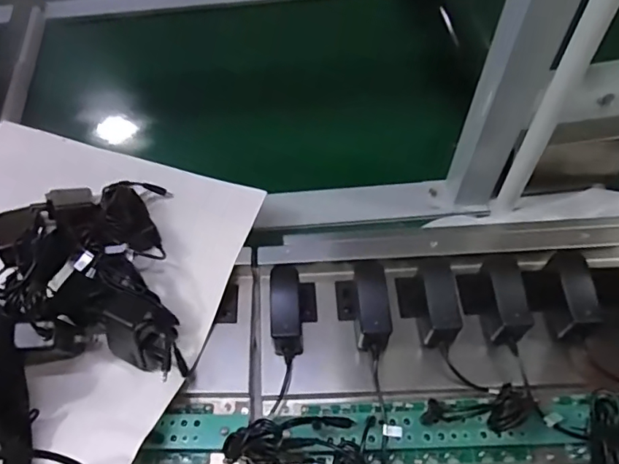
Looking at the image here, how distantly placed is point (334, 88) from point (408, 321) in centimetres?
51.8

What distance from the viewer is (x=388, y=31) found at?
0.870 meters

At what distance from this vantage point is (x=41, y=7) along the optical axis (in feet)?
2.923

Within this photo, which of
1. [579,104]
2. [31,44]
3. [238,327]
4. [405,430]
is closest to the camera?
[405,430]

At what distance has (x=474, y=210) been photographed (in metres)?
0.628

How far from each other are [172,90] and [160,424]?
0.543 meters

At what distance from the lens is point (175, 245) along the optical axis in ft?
1.762

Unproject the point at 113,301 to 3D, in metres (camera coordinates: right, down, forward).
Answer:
(-0.177, 0.063, 0.460)

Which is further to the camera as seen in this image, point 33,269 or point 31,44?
point 31,44

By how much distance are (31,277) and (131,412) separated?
0.143 m

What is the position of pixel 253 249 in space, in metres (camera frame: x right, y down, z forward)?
(-0.057, 0.018, 0.530)

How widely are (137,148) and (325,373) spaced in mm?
539

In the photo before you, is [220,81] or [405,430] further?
[220,81]

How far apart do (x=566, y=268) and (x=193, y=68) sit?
1.972 ft

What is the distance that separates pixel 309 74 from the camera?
884 millimetres

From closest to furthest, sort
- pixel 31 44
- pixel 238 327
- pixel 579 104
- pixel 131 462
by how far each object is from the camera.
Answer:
pixel 131 462
pixel 238 327
pixel 579 104
pixel 31 44

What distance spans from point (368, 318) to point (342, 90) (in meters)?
0.549

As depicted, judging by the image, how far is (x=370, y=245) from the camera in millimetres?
553

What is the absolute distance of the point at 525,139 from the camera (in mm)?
522

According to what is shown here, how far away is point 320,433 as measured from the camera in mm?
453

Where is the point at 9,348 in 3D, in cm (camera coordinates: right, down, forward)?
(-25.3, 9.9, 42.6)

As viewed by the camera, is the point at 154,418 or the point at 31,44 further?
the point at 31,44

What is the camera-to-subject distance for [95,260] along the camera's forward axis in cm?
45.6
